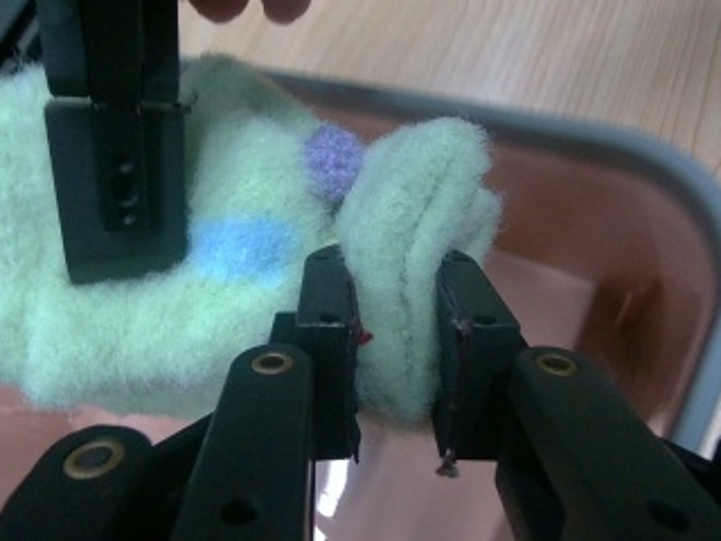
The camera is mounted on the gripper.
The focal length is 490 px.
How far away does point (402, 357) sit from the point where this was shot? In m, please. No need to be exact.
0.09 m
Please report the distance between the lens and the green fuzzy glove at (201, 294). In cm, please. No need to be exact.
9 cm
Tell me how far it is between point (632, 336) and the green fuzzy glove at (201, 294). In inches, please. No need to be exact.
6 in
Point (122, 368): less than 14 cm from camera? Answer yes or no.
yes
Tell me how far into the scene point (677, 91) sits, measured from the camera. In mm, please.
207 mm
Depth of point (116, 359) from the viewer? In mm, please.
89 mm
